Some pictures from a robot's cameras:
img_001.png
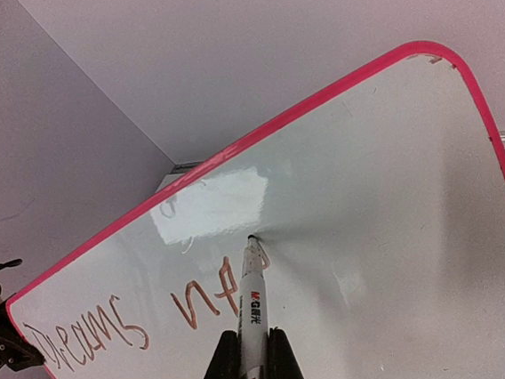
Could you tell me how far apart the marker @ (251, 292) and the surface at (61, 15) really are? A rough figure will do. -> 73 centimeters
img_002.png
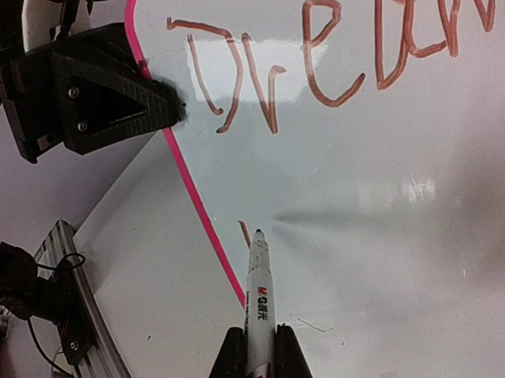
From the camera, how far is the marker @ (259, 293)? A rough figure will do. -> 11 centimeters
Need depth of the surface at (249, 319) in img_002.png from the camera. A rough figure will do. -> 10 centimeters
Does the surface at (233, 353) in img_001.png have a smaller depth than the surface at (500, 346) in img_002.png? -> Yes
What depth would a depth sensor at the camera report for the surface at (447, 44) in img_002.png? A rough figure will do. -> 9 centimeters
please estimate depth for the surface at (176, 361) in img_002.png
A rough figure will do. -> 32 centimeters
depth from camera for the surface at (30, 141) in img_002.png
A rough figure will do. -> 16 centimeters
